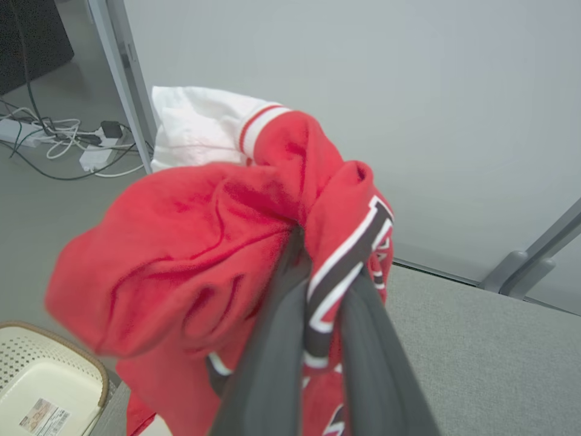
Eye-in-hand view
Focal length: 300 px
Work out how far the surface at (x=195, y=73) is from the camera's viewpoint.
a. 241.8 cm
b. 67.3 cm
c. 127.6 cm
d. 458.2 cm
b. 67.3 cm
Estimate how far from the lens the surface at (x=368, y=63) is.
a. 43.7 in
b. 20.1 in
b. 20.1 in
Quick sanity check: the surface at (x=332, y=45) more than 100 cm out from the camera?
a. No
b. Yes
a. No
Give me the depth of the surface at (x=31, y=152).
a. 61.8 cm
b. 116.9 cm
b. 116.9 cm
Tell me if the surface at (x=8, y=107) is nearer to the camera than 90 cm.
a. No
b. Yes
a. No
